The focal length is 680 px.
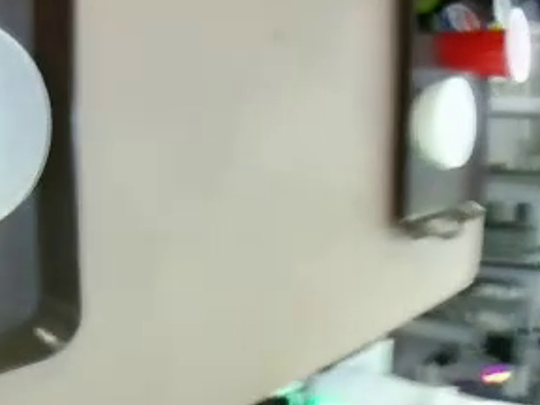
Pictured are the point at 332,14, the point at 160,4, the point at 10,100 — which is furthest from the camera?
the point at 332,14

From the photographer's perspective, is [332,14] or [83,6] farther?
[332,14]

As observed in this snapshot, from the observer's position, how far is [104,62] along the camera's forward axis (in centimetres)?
48.1

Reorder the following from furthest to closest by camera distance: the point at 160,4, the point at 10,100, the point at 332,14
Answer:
the point at 332,14 > the point at 160,4 > the point at 10,100

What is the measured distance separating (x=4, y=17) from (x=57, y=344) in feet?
0.722

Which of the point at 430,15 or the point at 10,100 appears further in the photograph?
the point at 430,15

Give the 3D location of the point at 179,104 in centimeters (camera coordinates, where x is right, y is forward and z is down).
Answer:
(-7.4, 55.4, -8.2)

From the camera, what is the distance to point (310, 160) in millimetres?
736

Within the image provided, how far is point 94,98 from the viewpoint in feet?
1.564

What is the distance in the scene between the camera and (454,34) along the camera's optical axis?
37.61 inches

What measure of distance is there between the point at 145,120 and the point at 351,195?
0.351m

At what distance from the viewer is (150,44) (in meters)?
0.521

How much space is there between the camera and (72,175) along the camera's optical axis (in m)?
0.444

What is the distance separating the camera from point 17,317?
1.419 ft

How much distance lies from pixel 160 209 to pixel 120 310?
0.089 meters

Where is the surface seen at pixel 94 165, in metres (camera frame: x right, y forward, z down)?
(-0.127, 0.483, -0.027)

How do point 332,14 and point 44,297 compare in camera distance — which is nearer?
point 44,297

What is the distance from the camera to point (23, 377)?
45.2cm

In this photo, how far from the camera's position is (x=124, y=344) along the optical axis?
53.3 centimetres

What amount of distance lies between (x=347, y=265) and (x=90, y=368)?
40.0 cm

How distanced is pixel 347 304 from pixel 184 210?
1.078 ft

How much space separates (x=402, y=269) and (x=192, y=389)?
1.484ft

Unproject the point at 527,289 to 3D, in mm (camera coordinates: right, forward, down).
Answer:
(1099, 2737, 356)
